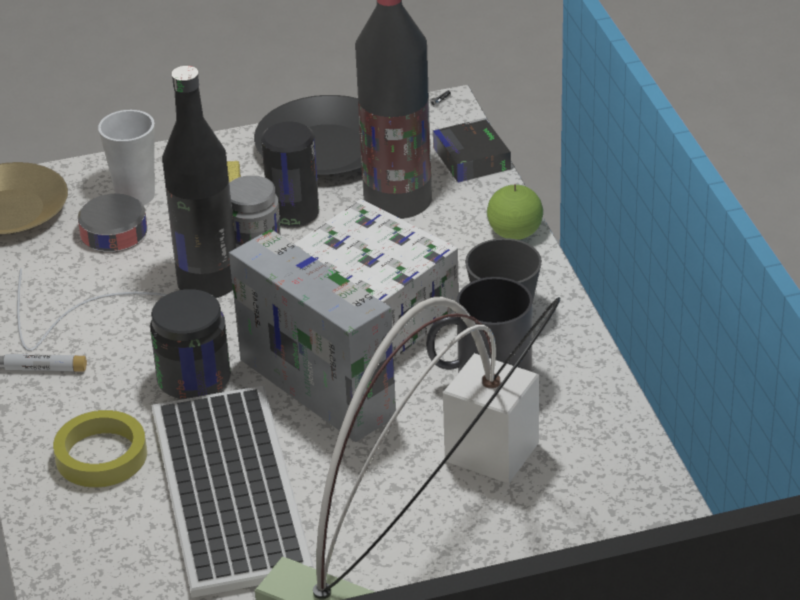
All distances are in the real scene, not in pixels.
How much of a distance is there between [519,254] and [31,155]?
1.940m

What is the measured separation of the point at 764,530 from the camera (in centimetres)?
176.8

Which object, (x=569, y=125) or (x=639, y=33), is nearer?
(x=569, y=125)

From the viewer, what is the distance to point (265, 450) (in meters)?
2.436

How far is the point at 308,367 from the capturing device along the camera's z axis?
246.9cm

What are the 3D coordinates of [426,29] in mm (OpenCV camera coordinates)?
(56, -572, 4663)

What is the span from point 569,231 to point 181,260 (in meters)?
0.748

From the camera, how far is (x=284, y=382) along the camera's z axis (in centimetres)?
252.8

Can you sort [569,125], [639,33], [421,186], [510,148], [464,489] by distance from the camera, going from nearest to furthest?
[464,489] → [421,186] → [569,125] → [510,148] → [639,33]

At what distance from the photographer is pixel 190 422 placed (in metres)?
2.480

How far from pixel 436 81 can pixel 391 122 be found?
71.64 inches

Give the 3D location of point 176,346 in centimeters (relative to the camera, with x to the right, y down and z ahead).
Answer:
(-25.1, 5.2, 247.8)

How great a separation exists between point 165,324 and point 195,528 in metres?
0.257

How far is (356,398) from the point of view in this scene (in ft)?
7.168

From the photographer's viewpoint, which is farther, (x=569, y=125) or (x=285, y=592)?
(x=569, y=125)

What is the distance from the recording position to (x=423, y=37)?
267.6 cm

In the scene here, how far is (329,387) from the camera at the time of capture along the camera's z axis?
2454 mm
